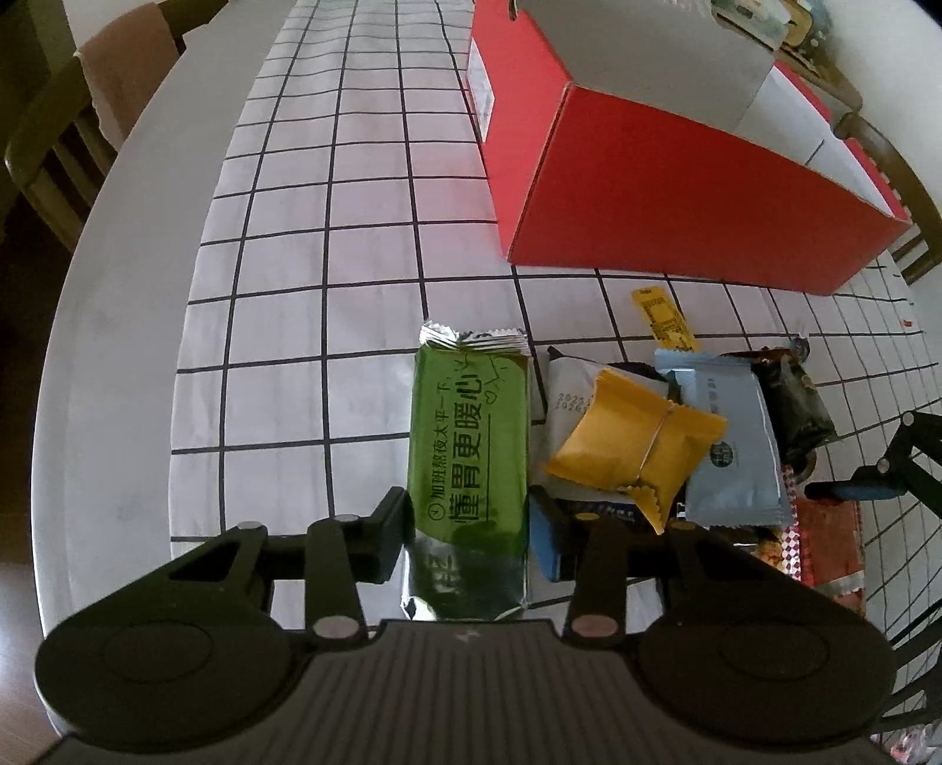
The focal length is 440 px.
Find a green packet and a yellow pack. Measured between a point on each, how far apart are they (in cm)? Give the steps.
Green packet: pixel (469, 431), depth ≈ 15.1 cm
Yellow pack: pixel (636, 442), depth ≈ 14.7 cm
Offset across the image ≈ 5.9 cm
Depth offset = 15.1 - 14.7 = 0.4 cm
Distance = sqrt(offset across the image^2 + depth offset^2) = sqrt(5.9^2 + 0.4^2) = 5.9 cm
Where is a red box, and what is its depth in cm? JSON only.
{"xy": [596, 179], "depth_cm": 15.9}
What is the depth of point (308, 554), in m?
0.081
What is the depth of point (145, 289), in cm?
18.7
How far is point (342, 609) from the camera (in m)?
0.064
